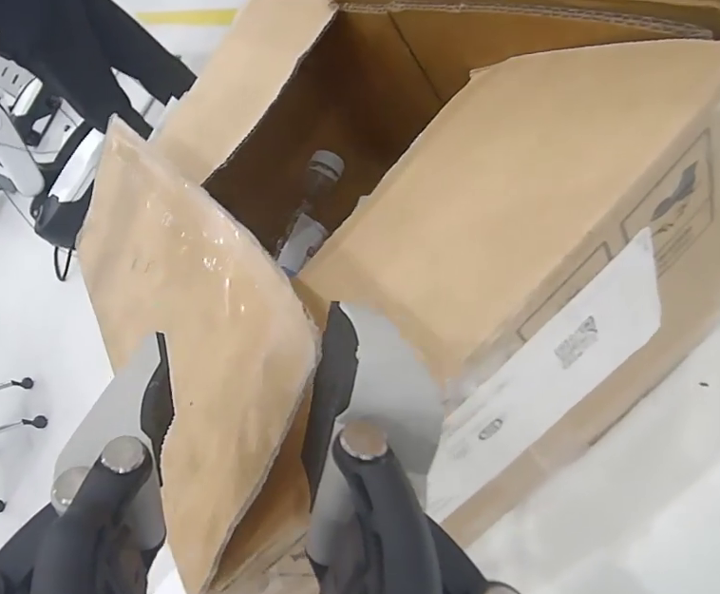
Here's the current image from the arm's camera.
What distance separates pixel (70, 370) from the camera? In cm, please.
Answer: Around 183.5 cm
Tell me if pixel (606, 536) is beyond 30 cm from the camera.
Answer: No
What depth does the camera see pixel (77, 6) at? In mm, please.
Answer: Around 1200 mm
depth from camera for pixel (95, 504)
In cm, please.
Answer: Around 6.4 cm
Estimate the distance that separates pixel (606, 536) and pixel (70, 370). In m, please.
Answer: Around 2.172 m
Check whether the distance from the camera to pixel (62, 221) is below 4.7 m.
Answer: Yes
